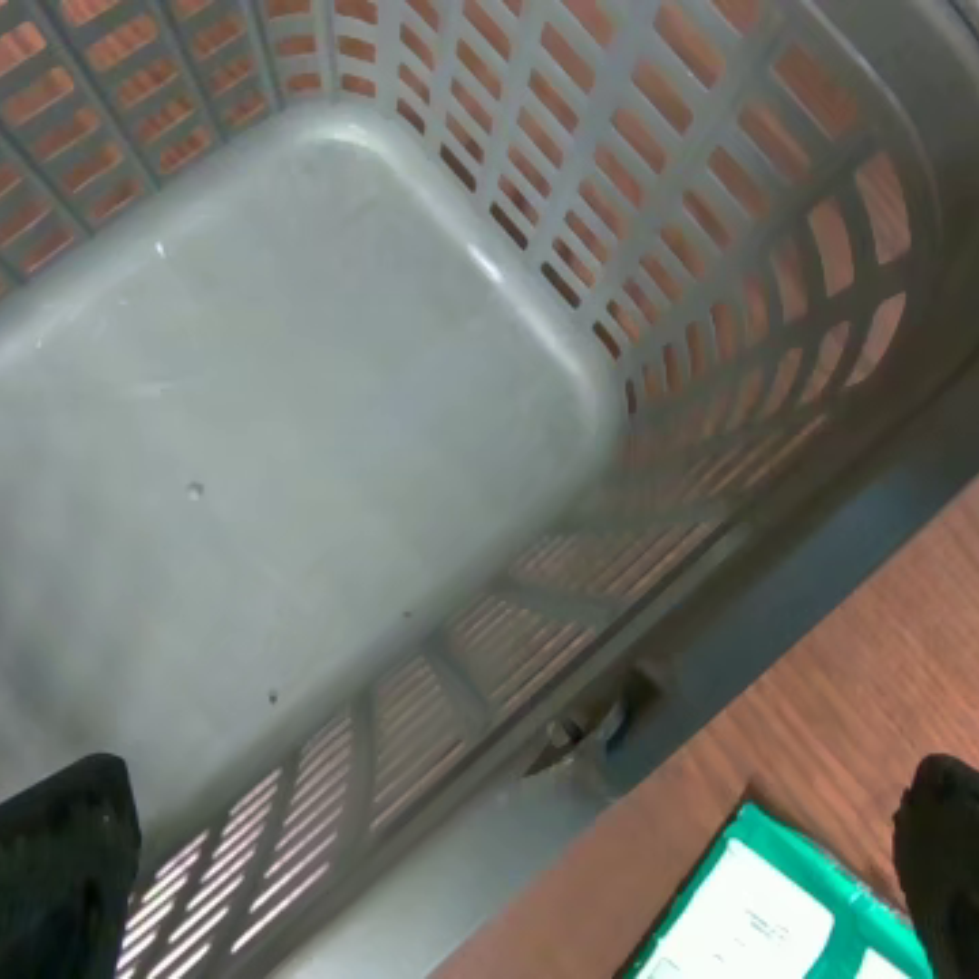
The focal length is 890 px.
Input: How far is the grey basket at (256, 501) displaced sideways from the gripper fingers?
Output: Probably 11.8cm left.
Input: Give the along-axis distance from the fingertip plane to the grey basket.
Output: About 29.1cm.
